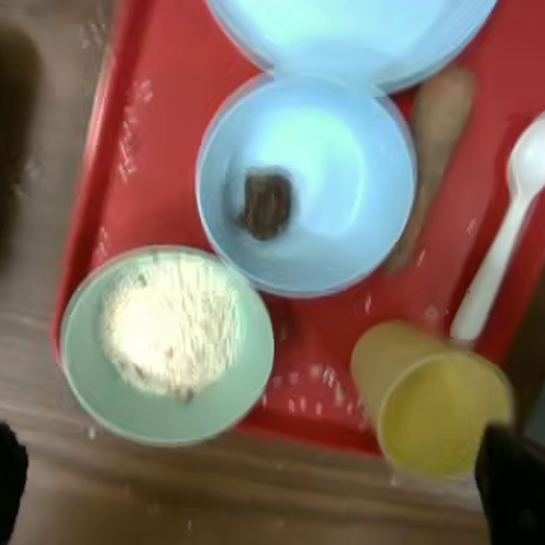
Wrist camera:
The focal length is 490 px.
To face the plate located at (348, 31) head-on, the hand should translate 0.057 metres right and 0.074 metres up.
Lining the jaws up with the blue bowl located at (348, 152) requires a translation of 0.058 metres right and 0.008 metres up.
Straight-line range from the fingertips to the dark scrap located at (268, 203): 0.210 metres.
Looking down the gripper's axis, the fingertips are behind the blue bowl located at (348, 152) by 0.225 metres.
